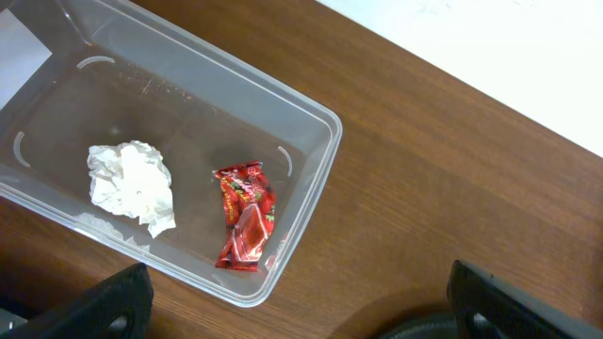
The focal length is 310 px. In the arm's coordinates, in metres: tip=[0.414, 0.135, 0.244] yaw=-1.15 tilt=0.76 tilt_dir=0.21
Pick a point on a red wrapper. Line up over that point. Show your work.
Red wrapper: pixel (248, 194)
Spot straight below the gripper: (257, 264)
Error right in the picture ≈ -0.012 m
Error up in the picture ≈ 0.070 m
Picture right, in the arm's axes = (cos(yaw), sin(yaw)) = (cos(-1.15), sin(-1.15)) = (0.408, -0.913)
Picture up, in the arm's axes = (-sin(yaw), cos(yaw)) = (0.913, 0.408)
Move = error right * picture right + error up * picture up = -0.012 * (0.408, -0.913) + 0.070 * (0.913, 0.408) = (0.059, 0.040) m
New position = tip + move = (0.414, 0.135) + (0.059, 0.040) = (0.473, 0.175) m
Distance to move = sqrt(0.059^2 + 0.040^2) = 0.071 m
Lined up to begin with (within 0.02 m)? 0.071 >= 0.02, so no
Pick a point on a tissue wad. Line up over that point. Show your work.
Tissue wad: pixel (130, 192)
Spot straight below the gripper: (257, 264)
Error right in the picture ≈ -0.125 m
Error up in the picture ≈ 0.066 m
Picture right, in the arm's axes = (cos(yaw), sin(yaw)) = (cos(-1.15), sin(-1.15)) = (0.408, -0.913)
Picture up, in the arm's axes = (-sin(yaw), cos(yaw)) = (0.913, 0.408)
Move = error right * picture right + error up * picture up = -0.125 * (0.408, -0.913) + 0.066 * (0.913, 0.408) = (0.009, 0.141) m
New position = tip + move = (0.414, 0.135) + (0.009, 0.141) = (0.423, 0.276) m
Distance to move = sqrt(0.009^2 + 0.141^2) = 0.141 m
Lined up to begin with (within 0.02 m)? 0.141 >= 0.02, so no
